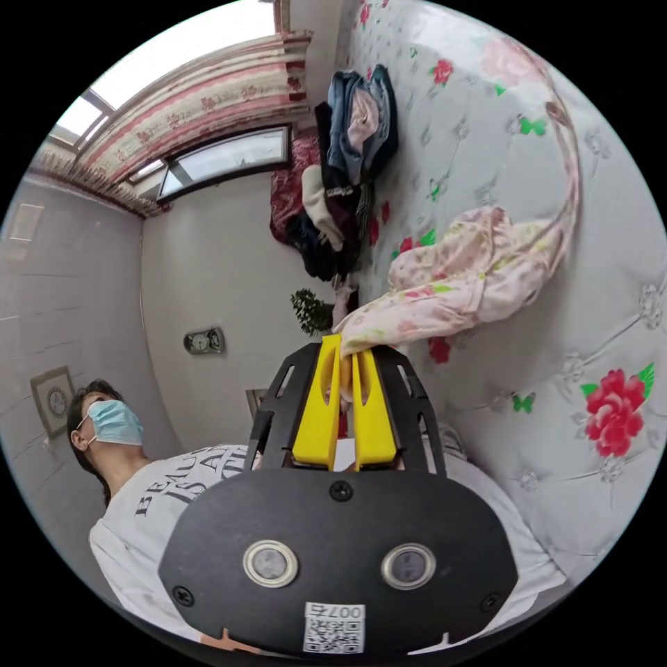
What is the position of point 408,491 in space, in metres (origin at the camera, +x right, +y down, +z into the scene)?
(0.020, 0.042, 0.042)

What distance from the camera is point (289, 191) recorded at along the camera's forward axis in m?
1.287

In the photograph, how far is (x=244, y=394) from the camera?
193.8 centimetres

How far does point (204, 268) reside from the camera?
1644mm

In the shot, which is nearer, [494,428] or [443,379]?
[494,428]

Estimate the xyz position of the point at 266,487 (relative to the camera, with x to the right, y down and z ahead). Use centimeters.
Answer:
(-2.0, 4.2, 4.4)

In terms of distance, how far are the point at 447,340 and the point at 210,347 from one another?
82.14 inches

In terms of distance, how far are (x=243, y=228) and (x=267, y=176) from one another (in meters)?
0.625

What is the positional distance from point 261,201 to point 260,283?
865 millimetres

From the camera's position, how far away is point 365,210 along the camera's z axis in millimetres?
647

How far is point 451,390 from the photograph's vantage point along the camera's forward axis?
0.965ft

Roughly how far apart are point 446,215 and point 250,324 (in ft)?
6.194

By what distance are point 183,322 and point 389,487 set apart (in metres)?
2.313

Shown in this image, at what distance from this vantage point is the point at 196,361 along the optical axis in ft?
5.813

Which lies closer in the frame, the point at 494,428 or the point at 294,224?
the point at 494,428

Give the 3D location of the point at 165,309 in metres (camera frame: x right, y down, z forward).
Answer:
(-1.826, -0.336, 1.612)

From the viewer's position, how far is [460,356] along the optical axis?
273 millimetres

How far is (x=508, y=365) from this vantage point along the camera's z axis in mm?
180

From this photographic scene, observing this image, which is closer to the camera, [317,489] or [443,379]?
[317,489]

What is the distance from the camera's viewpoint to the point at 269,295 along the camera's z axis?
1828mm

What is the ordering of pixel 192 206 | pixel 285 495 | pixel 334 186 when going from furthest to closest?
1. pixel 192 206
2. pixel 334 186
3. pixel 285 495

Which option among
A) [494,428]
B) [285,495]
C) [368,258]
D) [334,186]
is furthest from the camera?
[368,258]

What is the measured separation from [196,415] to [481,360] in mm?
2571
